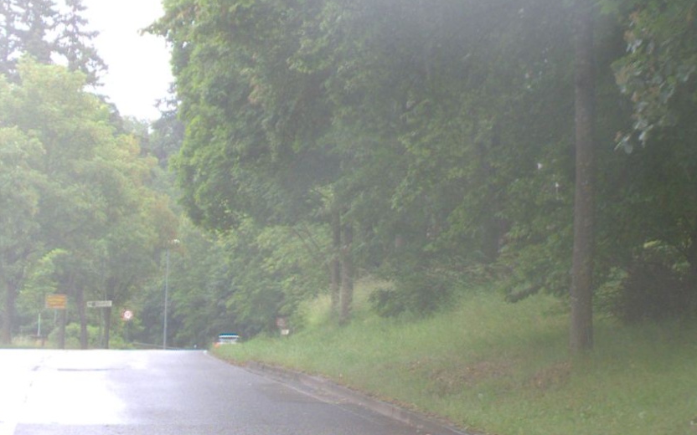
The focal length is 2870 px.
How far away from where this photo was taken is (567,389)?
26.4 m

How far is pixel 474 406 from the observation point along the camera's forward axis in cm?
2593

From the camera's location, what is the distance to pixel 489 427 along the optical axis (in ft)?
79.2

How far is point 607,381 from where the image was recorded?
25.9 m

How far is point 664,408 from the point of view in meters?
21.3

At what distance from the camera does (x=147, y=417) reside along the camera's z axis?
26254 millimetres

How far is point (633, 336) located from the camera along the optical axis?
3169 centimetres
